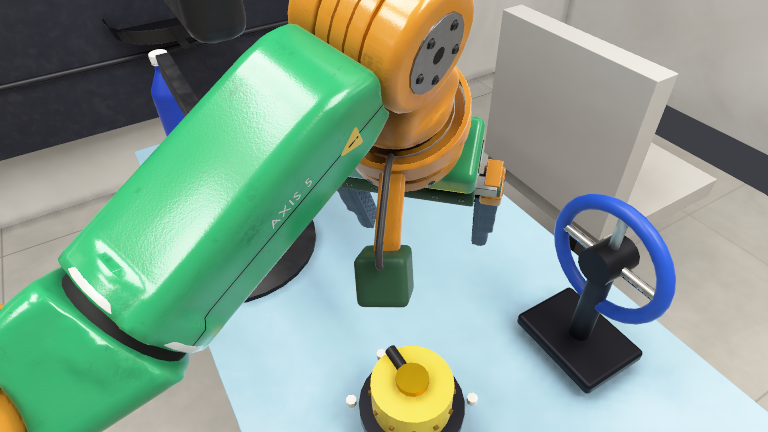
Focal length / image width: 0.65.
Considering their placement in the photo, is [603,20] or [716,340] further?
[603,20]

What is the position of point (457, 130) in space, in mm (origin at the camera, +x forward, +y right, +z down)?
(240, 35, -41)

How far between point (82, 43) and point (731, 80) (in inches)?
105.87

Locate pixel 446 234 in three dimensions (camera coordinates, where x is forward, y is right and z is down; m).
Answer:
(0.852, 0.105, 0.031)

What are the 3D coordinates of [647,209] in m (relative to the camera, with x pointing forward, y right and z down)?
(1.303, 0.680, -0.017)

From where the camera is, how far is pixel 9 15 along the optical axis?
156.6 centimetres

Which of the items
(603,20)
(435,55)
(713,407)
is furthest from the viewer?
(603,20)

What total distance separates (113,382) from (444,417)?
0.442m

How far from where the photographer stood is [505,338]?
697mm

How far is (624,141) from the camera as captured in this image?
1.055 m

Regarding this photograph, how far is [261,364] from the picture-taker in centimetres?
67.5

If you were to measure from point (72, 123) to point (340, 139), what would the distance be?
6.668 ft

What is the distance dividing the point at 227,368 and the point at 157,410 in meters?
0.968

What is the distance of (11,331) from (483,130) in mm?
220

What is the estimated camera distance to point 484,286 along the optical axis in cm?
76.6

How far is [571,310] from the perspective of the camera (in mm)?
693

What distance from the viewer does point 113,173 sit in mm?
2148

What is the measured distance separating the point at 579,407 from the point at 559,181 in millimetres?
750

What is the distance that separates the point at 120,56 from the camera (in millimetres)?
1791

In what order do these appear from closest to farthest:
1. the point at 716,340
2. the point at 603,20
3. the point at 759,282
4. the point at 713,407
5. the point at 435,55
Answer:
the point at 435,55
the point at 713,407
the point at 716,340
the point at 759,282
the point at 603,20

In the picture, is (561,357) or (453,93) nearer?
(453,93)

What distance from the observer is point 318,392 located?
0.644m

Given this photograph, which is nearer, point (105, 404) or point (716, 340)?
point (105, 404)
